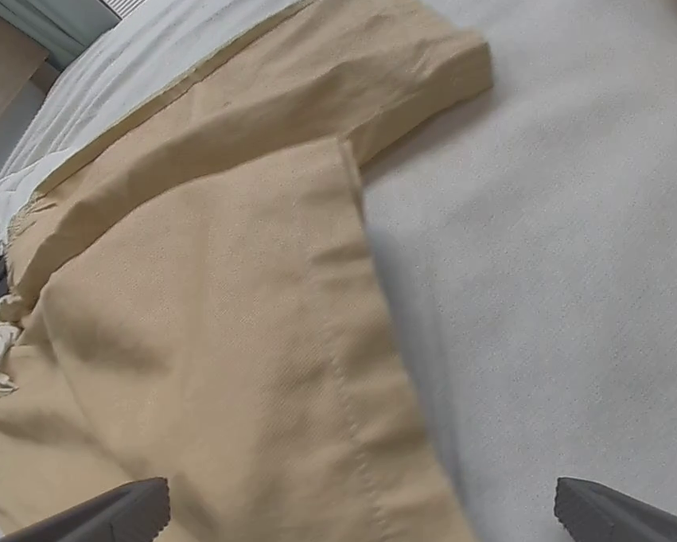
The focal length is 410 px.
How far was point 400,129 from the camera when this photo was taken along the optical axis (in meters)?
0.180

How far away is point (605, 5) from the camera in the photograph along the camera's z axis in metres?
0.159

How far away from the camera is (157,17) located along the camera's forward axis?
0.699 meters

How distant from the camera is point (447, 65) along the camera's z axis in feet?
0.539

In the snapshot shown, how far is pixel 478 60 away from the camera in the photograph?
0.164 meters

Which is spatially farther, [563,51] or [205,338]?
[563,51]

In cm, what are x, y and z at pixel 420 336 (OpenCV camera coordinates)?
(2.9, 2.3, 14.2)

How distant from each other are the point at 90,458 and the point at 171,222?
170 mm

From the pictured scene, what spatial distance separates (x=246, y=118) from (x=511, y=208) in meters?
0.126

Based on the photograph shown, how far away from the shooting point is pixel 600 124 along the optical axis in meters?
0.134

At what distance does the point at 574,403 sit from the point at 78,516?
124 millimetres

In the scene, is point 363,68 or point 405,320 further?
point 363,68

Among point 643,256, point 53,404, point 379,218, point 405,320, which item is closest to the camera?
point 643,256

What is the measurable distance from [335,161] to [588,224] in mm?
87

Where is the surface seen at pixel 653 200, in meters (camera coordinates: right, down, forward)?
(0.102, -0.023, 0.112)

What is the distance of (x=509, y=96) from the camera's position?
0.166 m

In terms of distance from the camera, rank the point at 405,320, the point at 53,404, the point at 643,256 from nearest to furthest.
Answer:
the point at 643,256
the point at 405,320
the point at 53,404

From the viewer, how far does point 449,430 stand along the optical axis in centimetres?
12.2

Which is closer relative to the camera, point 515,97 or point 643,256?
point 643,256

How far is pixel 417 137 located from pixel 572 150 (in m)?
0.072

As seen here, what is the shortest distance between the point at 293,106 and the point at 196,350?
12.3cm

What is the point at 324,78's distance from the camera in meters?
0.183

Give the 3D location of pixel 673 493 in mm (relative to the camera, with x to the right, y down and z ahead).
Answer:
(86, 58, 79)
